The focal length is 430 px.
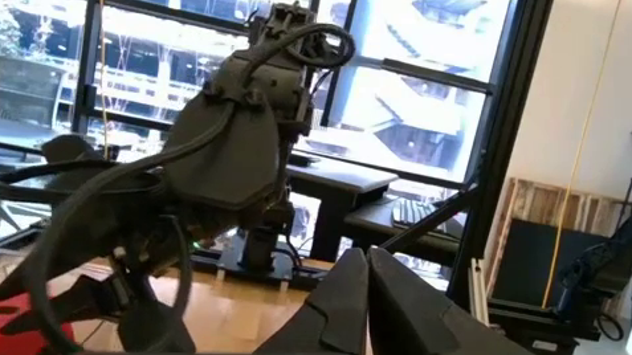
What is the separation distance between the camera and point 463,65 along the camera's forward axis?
248.3cm

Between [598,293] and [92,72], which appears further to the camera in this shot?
[92,72]

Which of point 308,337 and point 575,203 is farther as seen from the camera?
point 575,203

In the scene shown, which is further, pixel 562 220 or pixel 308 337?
pixel 562 220

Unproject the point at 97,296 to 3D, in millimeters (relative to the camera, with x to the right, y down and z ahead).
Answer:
(-155, 84, 301)

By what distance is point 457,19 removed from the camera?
2.436 meters

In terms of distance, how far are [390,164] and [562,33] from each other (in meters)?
1.176

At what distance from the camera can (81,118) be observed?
2442mm

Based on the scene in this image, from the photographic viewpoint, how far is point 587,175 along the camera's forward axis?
8.118 ft

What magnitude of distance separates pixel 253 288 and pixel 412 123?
200.3cm

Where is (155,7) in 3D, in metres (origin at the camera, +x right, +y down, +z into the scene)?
(-0.883, -0.937, 2.391)

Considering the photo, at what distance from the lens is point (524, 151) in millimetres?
2447

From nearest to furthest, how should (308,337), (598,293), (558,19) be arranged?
(308,337)
(598,293)
(558,19)

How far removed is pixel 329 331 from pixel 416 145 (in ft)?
8.371

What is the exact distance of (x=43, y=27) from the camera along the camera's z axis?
7.890ft

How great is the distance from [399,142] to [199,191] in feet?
7.747

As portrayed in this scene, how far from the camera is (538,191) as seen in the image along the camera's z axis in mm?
2498

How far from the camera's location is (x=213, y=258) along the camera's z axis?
742 millimetres

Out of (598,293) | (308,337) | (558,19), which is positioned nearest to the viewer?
(308,337)

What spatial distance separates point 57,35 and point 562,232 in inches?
123.13

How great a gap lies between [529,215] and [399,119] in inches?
37.89

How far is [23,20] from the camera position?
239.7 centimetres

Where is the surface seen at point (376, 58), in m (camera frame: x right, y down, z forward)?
(0.348, -0.675, 2.464)
